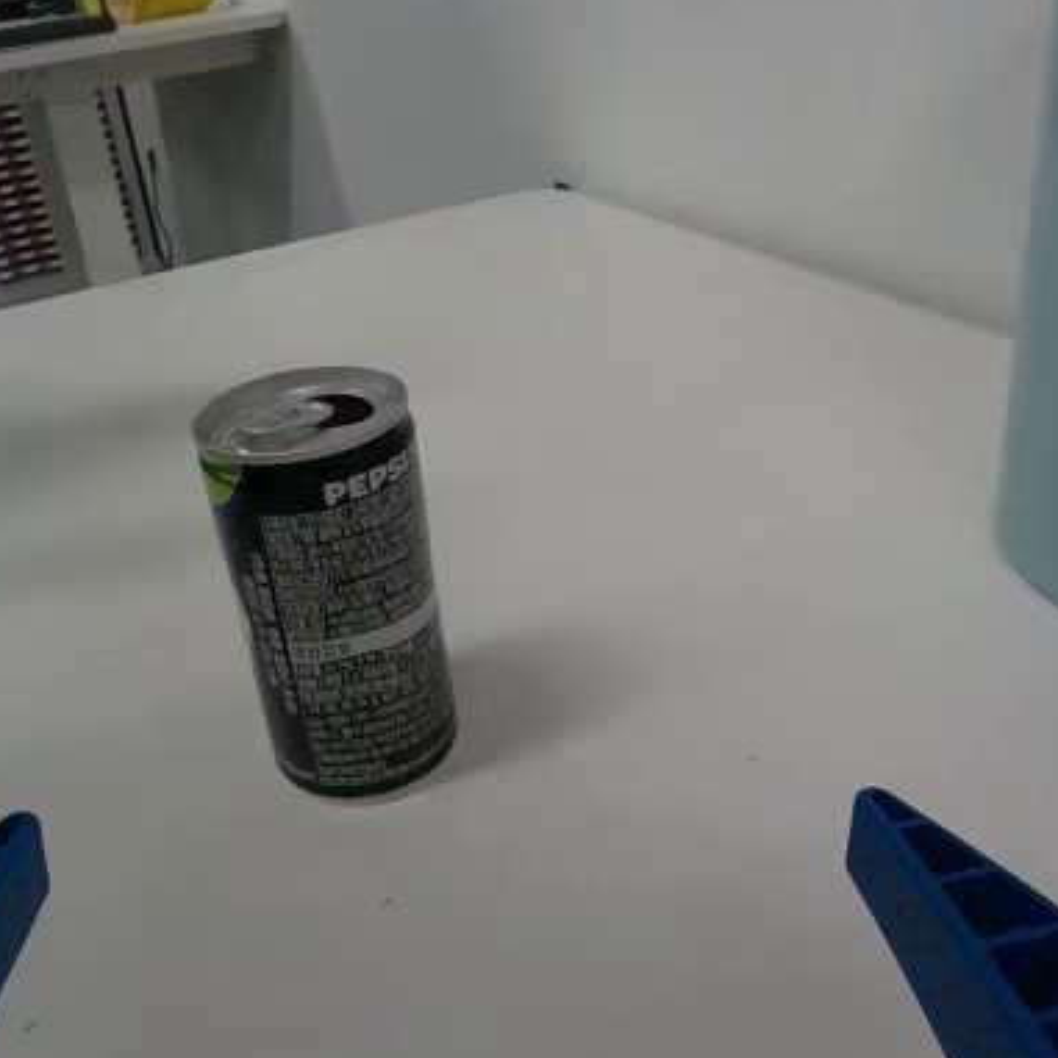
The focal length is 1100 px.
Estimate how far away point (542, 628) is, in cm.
35.1
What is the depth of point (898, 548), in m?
0.366
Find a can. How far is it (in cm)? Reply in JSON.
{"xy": [329, 578], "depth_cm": 25.7}
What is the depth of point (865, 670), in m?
0.312
